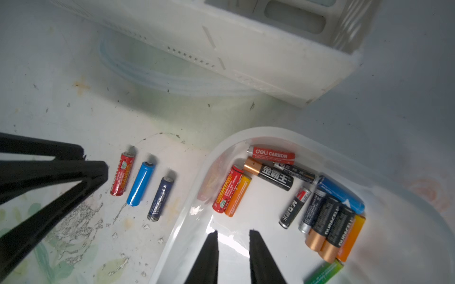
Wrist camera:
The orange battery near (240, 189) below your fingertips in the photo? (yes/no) No.
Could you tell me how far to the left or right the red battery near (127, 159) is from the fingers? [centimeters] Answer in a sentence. Compared with the fingertips, the red battery near (127, 159) sits off to the side by 11.9cm left.
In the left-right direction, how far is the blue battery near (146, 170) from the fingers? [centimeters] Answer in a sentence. I need to move sideways to line up with the blue battery near (146, 170), and the move is 9.4cm left.
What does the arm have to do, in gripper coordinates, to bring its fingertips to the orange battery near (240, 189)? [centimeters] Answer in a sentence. The fingertips will meet the orange battery near (240, 189) after a gripper-frame move of 1.1cm right, 2.0cm down and 6.2cm forward.
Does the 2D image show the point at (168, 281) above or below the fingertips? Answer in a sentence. In the 2D image, the point at (168, 281) is below the fingertips.
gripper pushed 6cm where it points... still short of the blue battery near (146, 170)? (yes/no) Yes
